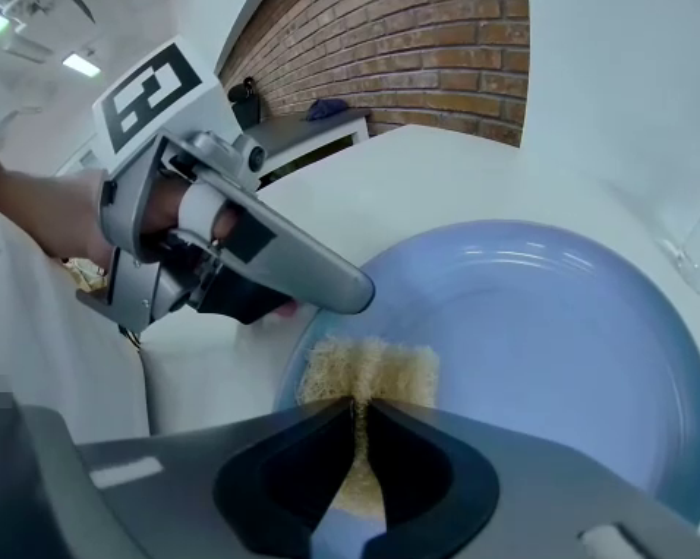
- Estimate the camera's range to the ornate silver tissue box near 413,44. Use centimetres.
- can't see any ornate silver tissue box
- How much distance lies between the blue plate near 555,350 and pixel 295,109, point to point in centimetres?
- 162.6 centimetres
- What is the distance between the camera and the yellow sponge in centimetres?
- 11.6 centimetres
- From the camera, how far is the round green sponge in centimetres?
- round green sponge not found
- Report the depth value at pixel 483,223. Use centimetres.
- 14.0 centimetres
